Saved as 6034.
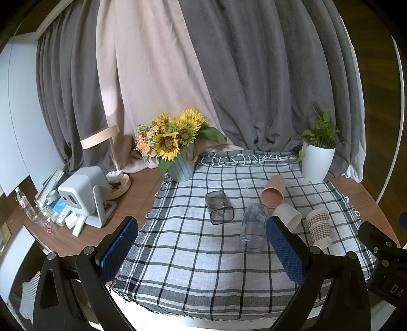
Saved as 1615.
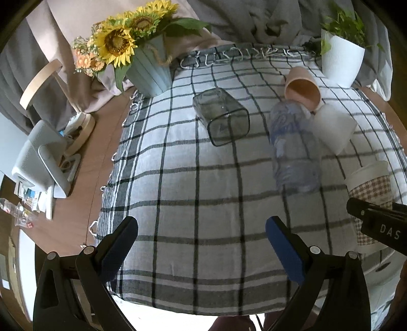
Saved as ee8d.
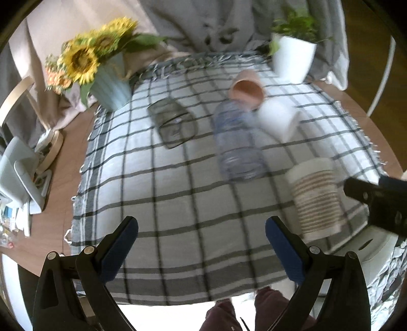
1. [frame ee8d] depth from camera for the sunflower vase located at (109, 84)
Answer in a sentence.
It's 31.0 cm away.
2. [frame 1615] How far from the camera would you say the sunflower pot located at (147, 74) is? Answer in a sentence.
It's roughly 31.6 cm from the lens.
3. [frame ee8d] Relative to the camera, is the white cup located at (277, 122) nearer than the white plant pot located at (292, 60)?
yes
